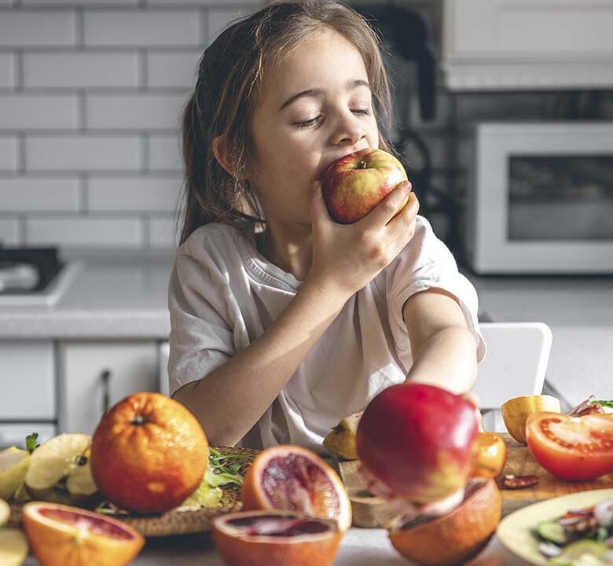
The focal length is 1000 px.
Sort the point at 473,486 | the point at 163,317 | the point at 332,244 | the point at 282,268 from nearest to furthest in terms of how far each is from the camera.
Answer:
the point at 473,486, the point at 332,244, the point at 282,268, the point at 163,317

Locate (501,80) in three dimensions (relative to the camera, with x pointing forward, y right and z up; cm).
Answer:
(226, 44, 46)

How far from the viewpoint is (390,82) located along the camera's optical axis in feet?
5.57

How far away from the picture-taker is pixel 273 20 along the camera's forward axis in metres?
1.28

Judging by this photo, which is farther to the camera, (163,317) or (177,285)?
(163,317)

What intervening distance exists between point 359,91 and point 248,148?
0.58ft

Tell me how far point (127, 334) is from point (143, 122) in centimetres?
82

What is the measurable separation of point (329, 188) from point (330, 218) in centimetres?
4

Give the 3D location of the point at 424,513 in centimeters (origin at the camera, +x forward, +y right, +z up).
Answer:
(64, 8, -15)

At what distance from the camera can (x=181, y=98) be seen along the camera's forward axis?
8.48 ft

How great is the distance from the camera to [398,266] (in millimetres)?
1243

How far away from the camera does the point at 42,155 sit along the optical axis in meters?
2.58

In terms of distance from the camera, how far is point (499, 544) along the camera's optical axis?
0.76 metres

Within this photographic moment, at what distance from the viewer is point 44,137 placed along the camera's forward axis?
2582 millimetres

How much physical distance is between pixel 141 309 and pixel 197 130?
24.8 inches

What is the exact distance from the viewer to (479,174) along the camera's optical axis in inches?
89.3

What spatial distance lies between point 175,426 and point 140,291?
1.43m

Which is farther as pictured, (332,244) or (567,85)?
(567,85)

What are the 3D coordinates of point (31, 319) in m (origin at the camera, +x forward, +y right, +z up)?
(1.93, -0.53, -0.07)

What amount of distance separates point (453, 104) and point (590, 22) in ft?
1.52

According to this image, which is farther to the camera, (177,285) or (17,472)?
(177,285)

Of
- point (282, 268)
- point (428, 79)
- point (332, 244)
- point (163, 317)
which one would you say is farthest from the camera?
point (428, 79)

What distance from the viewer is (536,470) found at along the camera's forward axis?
89cm
